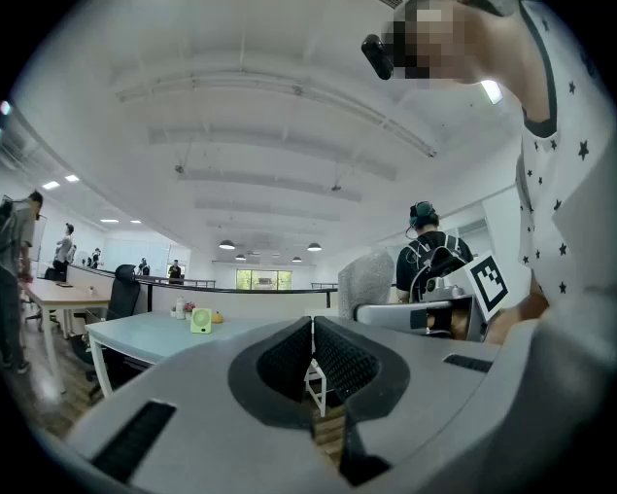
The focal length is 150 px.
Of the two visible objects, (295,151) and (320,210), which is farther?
(320,210)

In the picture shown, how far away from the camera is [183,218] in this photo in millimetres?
3680

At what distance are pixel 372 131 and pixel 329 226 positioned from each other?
4.291 metres

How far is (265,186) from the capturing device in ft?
11.864

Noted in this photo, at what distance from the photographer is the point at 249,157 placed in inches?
108.63

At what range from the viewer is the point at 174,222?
329.5 centimetres

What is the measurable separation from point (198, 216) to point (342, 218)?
217.21 inches

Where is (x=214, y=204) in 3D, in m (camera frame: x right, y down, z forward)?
(-3.167, -1.415, 4.336)

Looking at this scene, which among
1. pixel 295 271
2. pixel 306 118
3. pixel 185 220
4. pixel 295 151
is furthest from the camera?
pixel 295 271

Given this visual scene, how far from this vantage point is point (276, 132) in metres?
2.190

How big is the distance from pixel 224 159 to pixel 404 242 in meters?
6.036

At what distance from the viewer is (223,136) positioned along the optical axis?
2047 mm

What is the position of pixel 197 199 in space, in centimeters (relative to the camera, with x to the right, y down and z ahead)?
(-368.4, -155.9, 407.6)

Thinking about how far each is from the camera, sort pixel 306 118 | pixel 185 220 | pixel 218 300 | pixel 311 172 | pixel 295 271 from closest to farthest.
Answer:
1. pixel 218 300
2. pixel 306 118
3. pixel 311 172
4. pixel 185 220
5. pixel 295 271

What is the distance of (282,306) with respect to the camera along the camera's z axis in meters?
1.314

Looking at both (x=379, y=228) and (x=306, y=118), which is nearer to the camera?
(x=306, y=118)

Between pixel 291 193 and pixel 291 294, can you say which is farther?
pixel 291 193

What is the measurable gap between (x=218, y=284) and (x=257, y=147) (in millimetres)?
6402

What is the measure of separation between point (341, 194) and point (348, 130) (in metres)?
2.146

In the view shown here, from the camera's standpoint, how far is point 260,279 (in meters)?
6.592

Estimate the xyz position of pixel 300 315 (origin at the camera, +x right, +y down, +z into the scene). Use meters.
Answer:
(-0.075, 0.663, 1.340)

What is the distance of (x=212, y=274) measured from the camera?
6.314m

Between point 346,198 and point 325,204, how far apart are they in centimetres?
81.2
